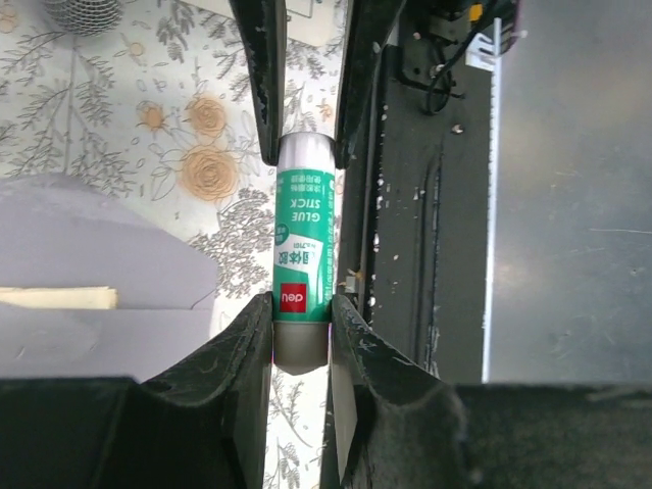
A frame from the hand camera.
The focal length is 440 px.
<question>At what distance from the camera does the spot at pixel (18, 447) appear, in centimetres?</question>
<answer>3.0 cm</answer>
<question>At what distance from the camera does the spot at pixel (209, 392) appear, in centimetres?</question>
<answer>6.9 cm</answer>
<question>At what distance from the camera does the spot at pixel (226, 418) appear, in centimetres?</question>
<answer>6.5 cm</answer>
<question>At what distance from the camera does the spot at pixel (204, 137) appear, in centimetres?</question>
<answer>31.5 cm</answer>
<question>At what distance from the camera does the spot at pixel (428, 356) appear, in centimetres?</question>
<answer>37.9 cm</answer>
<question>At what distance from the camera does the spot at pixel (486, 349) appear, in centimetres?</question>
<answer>40.6 cm</answer>
